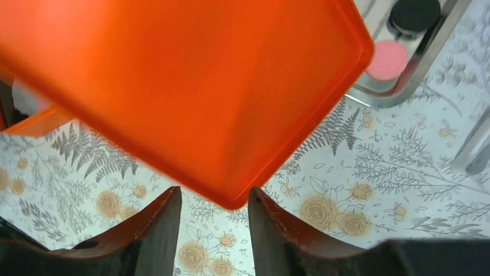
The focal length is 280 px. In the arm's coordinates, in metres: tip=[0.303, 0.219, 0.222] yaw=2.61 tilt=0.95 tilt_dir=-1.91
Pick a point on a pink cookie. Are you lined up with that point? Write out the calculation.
Pink cookie: at (386, 67)
Where the gripper would land if lowered vertically: (260, 178)
Error right in the image ≈ 0.145 m
Error up in the image ≈ 0.125 m
Image right, in the arm's axes = (cos(yaw), sin(yaw)) = (cos(2.61), sin(2.61)) = (-0.862, 0.507)
Image up, in the arm's axes = (-sin(yaw), cos(yaw)) = (-0.507, -0.862)
Move = error right · image right + error up · image up = 0.145 · (-0.862, 0.507) + 0.125 · (-0.507, -0.862) = (-0.188, -0.034) m
Goal = tip + move = (0.303, 0.219) + (-0.188, -0.034) = (0.115, 0.185) m
Length of the move = √((-0.188)² + (-0.034)²) = 0.191 m
Lined up (within 0.02 m)? 0.191 ≥ 0.02, so no
